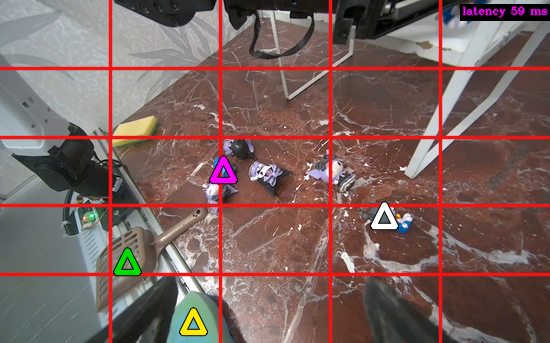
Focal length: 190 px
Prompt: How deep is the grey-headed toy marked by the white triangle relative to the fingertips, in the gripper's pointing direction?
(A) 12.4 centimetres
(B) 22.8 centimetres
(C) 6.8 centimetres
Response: A

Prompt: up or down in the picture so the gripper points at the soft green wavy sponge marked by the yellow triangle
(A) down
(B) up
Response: A

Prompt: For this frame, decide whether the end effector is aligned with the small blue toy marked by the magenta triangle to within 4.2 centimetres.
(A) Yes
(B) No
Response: B

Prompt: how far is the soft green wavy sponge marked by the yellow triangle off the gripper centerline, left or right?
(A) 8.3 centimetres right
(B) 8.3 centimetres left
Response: B

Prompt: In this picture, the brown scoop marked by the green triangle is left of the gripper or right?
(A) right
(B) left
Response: B

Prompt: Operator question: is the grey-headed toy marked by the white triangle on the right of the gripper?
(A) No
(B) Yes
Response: B

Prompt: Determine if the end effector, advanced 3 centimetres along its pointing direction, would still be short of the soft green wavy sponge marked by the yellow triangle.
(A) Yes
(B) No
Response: A

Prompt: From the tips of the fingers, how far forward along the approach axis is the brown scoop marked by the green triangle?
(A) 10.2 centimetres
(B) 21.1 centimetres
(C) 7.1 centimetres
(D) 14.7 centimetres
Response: D

